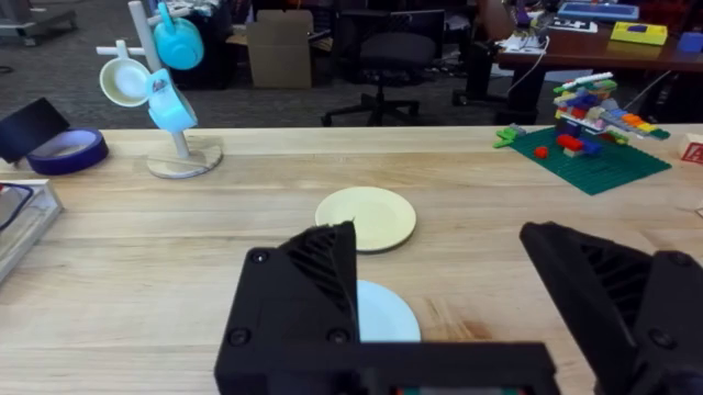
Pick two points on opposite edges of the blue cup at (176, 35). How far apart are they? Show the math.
Real size ~ 5.3 cm
Edge pixels: (161, 58), (188, 20)
Size in pixels = sqrt((188 - 161)**2 + (58 - 20)**2) = 47 px
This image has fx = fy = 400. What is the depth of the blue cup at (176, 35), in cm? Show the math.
Distance = focal length * real size / size in pixels = 400 * 5.3 / 47 = 45.1 cm
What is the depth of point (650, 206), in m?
0.484
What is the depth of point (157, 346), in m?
0.334
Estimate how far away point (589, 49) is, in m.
1.380
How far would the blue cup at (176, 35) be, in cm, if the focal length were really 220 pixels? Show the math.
Distance = focal length * real size / size in pixels = 220 * 5.3 / 47 = 24.8 cm
